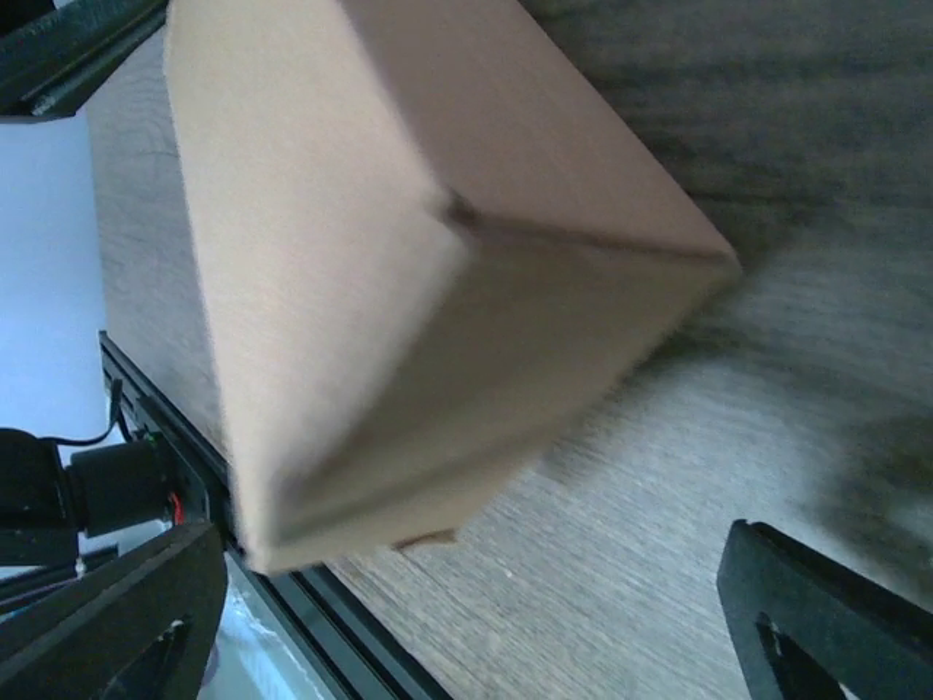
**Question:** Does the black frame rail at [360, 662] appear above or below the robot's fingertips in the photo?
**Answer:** below

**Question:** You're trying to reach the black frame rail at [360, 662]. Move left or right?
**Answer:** left

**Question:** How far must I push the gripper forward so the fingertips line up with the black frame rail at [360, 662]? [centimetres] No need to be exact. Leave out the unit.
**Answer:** 9

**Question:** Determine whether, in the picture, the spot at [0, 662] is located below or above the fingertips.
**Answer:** below

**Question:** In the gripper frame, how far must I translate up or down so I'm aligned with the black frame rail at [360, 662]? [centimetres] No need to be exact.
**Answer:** 16 down

